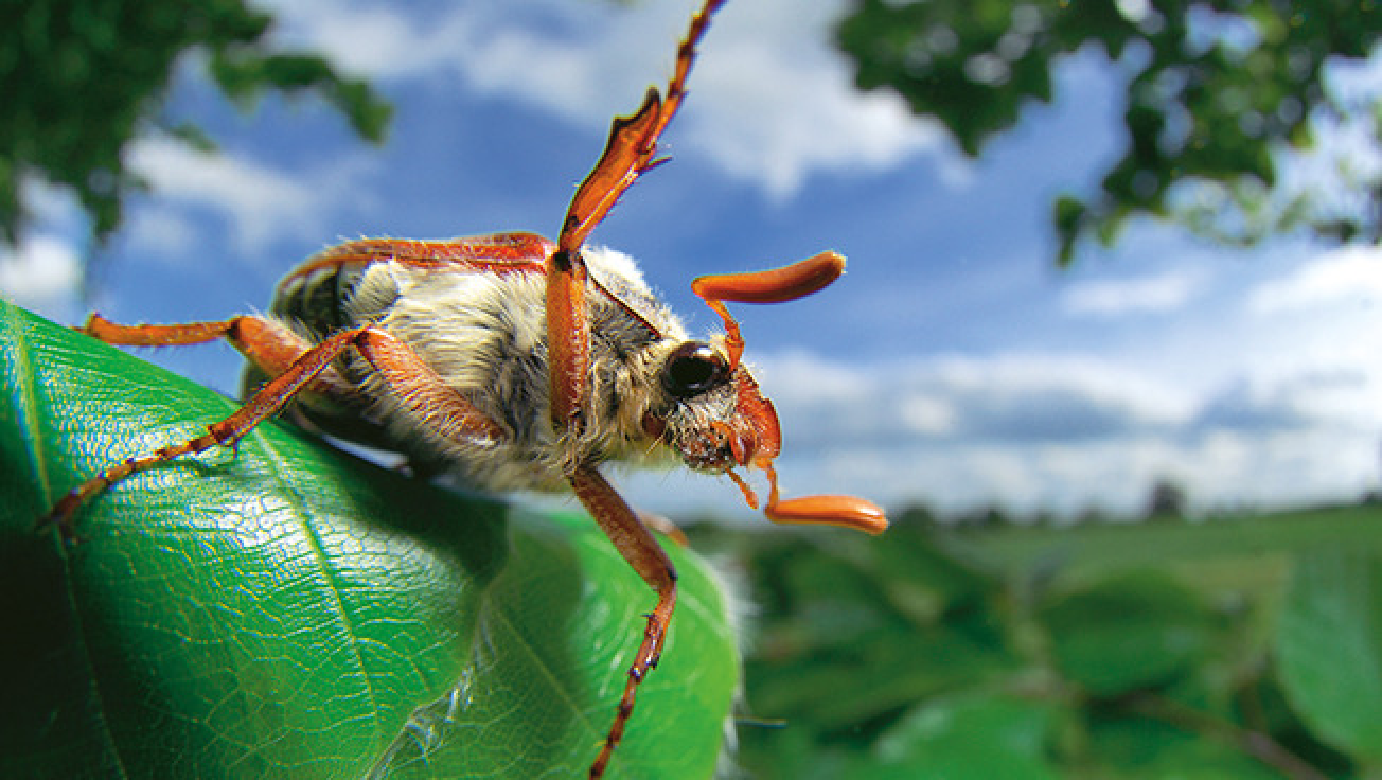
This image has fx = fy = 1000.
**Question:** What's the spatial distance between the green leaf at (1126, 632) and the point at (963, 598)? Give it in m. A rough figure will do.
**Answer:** around 0.05 meters

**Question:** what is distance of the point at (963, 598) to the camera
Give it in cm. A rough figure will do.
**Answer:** around 30 centimeters

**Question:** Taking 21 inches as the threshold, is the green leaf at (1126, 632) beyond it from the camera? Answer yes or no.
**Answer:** no

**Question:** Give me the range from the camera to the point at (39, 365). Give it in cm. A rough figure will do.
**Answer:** around 10 centimeters

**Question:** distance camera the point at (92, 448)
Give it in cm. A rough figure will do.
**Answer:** around 10 centimeters

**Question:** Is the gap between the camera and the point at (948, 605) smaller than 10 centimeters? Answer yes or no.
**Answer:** no

